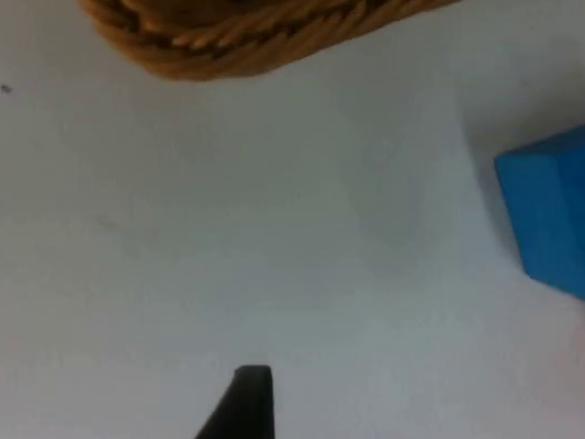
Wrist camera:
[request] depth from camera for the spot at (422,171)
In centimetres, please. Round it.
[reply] Around 25 centimetres.
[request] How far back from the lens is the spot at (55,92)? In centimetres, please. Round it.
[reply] I'd say 24 centimetres.
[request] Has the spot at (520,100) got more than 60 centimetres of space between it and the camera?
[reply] No.
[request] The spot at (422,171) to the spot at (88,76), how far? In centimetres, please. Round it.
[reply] Approximately 13 centimetres.
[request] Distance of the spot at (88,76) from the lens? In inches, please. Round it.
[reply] Somewhere near 10 inches.
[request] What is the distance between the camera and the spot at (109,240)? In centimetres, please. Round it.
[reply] Around 25 centimetres.
